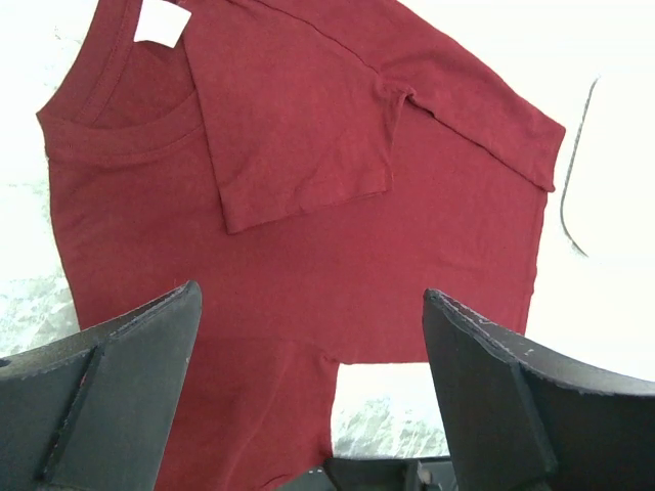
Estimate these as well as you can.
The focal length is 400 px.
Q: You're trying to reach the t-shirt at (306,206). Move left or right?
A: Looks like left.
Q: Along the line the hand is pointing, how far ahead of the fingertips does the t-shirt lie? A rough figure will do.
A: 17 centimetres ahead.
